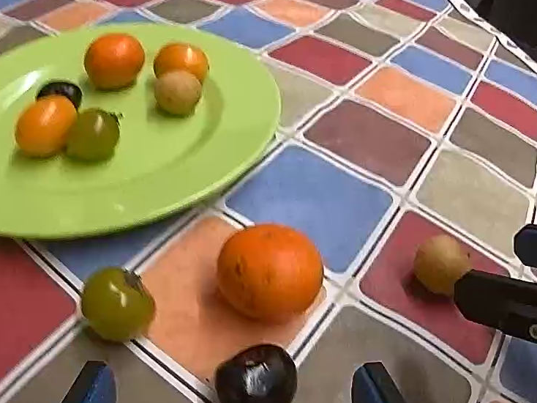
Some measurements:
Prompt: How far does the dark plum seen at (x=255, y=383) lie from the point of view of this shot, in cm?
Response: 14.3

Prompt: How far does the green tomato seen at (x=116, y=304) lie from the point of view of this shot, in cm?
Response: 15.8

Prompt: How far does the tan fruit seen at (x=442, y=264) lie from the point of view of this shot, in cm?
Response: 18.0

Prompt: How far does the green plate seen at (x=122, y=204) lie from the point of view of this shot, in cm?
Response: 19.6

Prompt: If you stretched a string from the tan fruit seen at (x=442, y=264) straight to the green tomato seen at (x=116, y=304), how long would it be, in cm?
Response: 13.5

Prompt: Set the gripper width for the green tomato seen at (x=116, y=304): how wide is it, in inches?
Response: 1.0

